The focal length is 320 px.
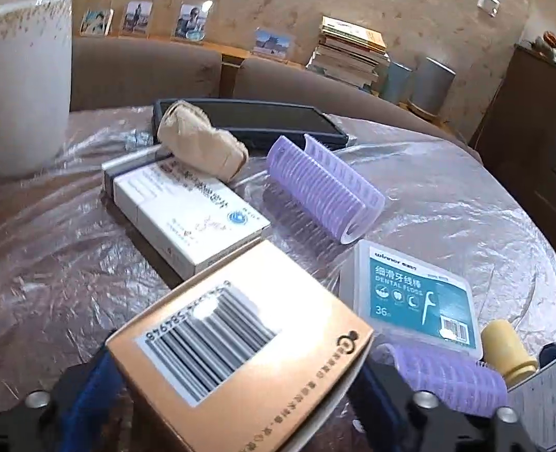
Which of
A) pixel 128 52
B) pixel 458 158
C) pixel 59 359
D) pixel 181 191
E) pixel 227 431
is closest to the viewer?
pixel 227 431

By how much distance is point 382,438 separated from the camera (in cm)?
6.9

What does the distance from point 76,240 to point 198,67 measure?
39.63 inches

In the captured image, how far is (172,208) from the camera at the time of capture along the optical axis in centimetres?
15.0

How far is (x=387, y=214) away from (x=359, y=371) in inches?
6.21

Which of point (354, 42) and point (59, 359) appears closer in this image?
point (59, 359)

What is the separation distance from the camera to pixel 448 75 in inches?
39.28

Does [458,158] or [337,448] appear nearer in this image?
[337,448]

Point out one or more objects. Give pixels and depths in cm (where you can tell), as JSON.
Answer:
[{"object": "black case", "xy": [259, 119], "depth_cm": 24.5}, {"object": "white mug", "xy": [21, 86], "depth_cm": 12.0}, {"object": "barcode label", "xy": [238, 364], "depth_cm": 7.8}, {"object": "beige cloth roll", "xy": [202, 137], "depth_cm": 16.4}, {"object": "teal dental floss case", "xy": [414, 297], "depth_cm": 14.0}, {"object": "yellow cylinder", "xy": [507, 349]}]

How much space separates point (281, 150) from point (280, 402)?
15.1 centimetres

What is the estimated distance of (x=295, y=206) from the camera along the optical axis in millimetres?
203

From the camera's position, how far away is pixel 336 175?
194 millimetres

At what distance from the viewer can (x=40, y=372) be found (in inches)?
3.51

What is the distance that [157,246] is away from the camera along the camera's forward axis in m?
0.14

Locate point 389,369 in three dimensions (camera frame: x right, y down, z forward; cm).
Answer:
(3.7, 4.3, 8.9)

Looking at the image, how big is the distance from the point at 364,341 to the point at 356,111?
1.03m

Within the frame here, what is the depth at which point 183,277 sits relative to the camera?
0.459 feet

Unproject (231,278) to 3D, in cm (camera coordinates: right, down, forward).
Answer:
(-1.4, 1.6, 9.7)
